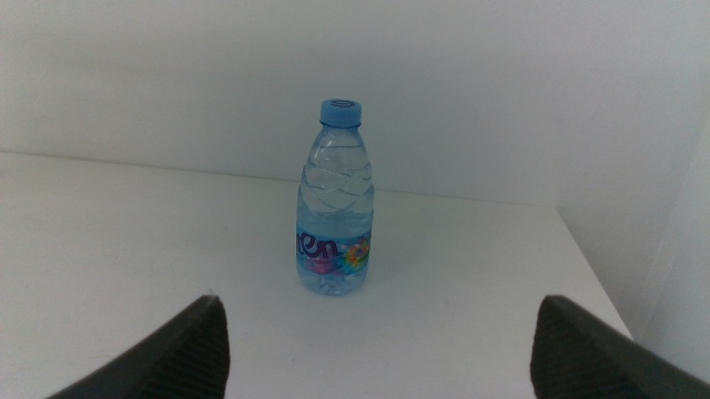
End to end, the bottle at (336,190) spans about 0.17m.
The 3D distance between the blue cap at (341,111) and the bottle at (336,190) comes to 0.06m.
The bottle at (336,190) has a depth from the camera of 0.40m.
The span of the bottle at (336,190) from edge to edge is 0.06m.
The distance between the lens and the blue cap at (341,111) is 0.38m.
